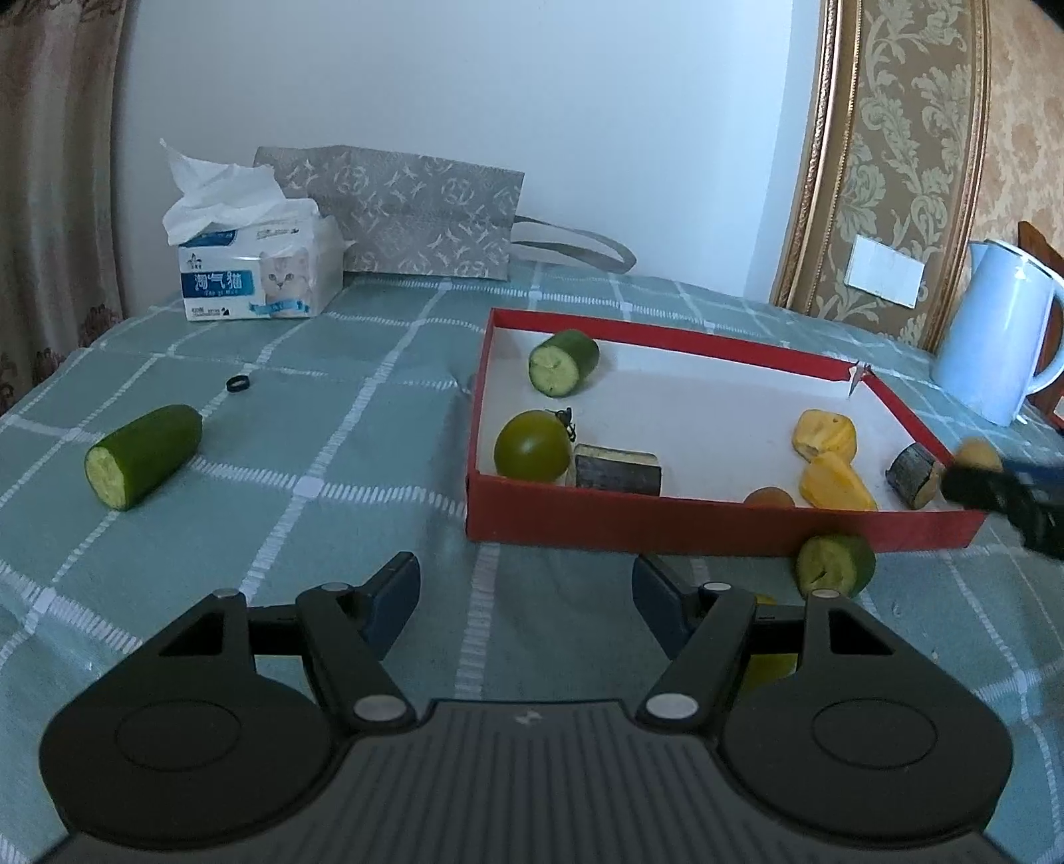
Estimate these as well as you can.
After rotating the image a quarter turn to the left, would the green stub at 835,565 sit above or below the green tomato at 532,446? above
Reading the image from left to right, which do you come to first, the green stub at 835,565 or the green tomato at 532,446? the green tomato
